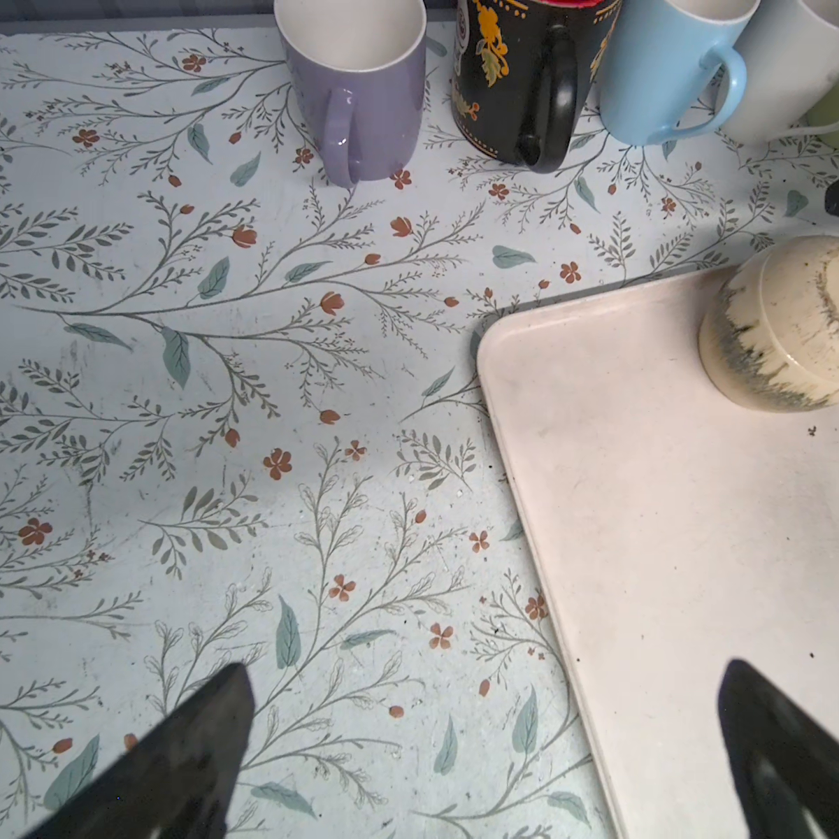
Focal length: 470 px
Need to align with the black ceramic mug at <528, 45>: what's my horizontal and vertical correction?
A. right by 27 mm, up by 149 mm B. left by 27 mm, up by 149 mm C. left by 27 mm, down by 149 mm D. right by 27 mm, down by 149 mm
A. right by 27 mm, up by 149 mm
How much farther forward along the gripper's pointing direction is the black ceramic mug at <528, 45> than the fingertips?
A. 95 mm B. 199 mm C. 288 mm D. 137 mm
C. 288 mm
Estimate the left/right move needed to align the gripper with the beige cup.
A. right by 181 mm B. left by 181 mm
A. right by 181 mm
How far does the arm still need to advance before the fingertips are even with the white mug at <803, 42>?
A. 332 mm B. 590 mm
A. 332 mm
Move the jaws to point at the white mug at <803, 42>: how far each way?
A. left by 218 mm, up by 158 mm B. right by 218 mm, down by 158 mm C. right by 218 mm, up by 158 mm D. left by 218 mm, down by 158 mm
C. right by 218 mm, up by 158 mm
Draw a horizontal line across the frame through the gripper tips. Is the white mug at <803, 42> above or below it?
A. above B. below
A. above
